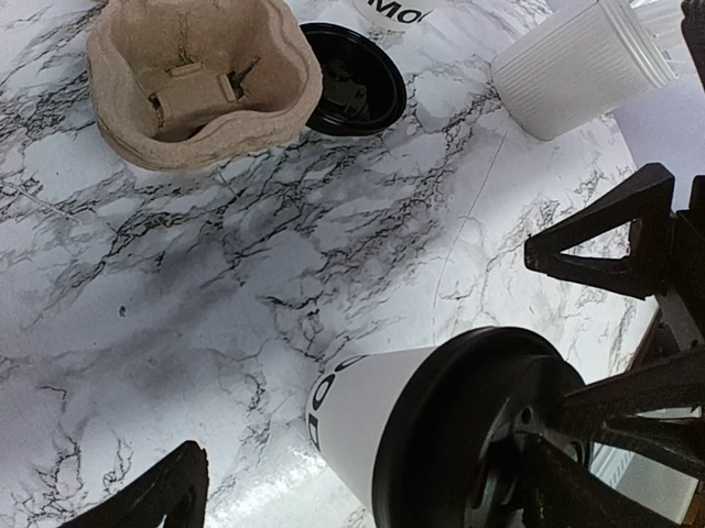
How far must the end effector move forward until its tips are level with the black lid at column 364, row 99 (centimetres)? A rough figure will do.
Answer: About 20 cm.
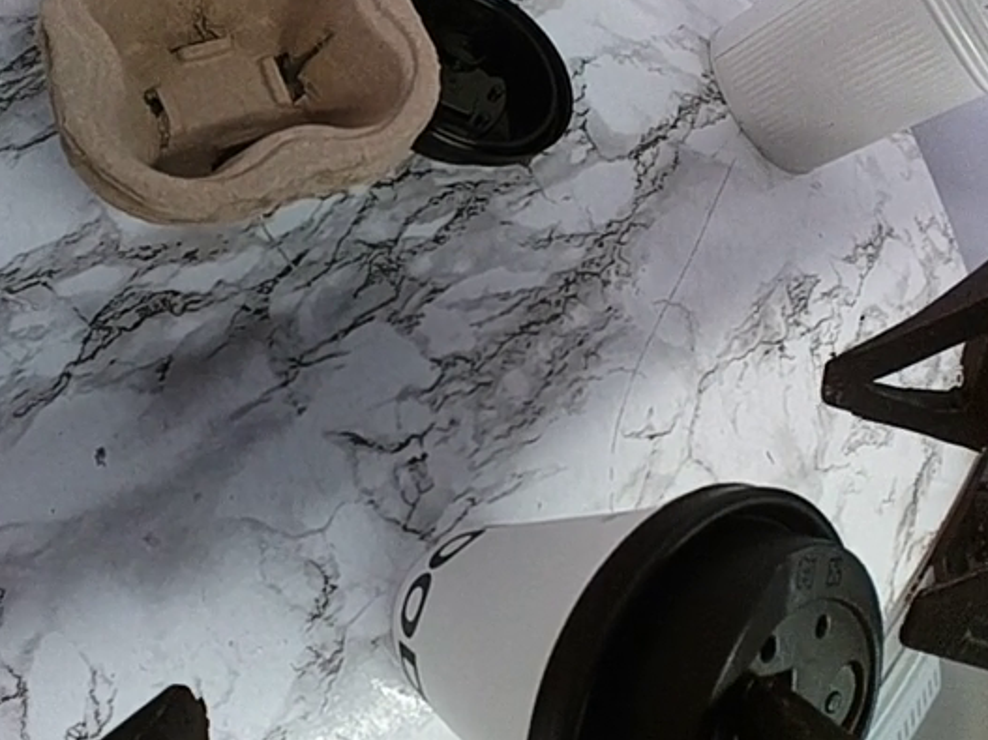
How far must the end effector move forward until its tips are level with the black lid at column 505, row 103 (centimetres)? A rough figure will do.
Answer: About 20 cm.
